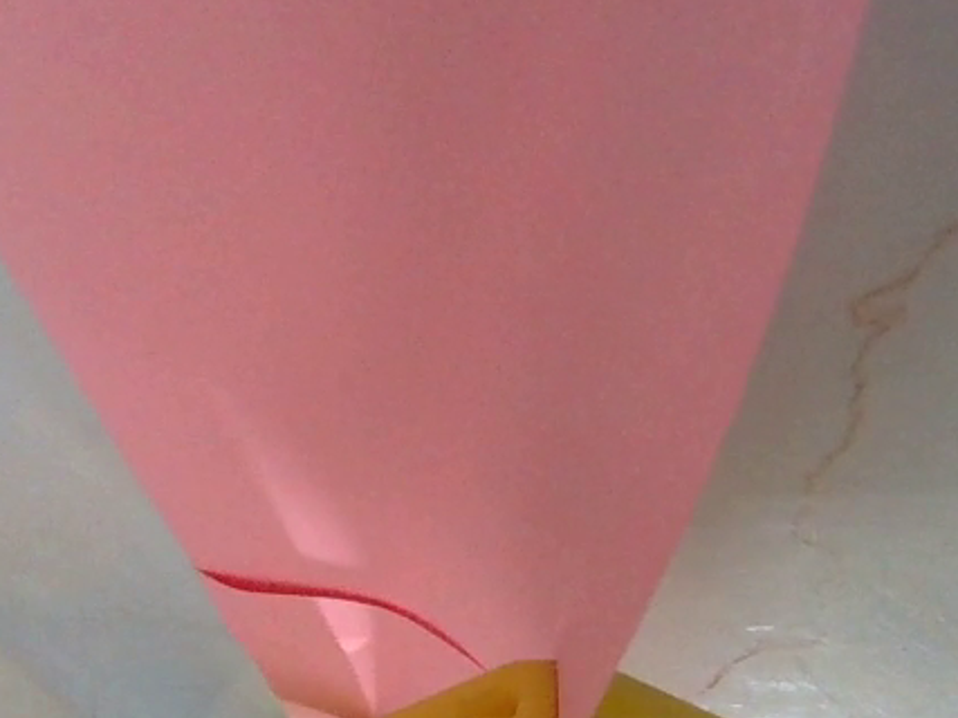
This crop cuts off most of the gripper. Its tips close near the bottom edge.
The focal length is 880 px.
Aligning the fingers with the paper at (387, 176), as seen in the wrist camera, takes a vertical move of 2.1 inches up.
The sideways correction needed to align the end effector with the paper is 0.6 inches left.
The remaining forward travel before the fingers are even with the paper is 0.5 inches.
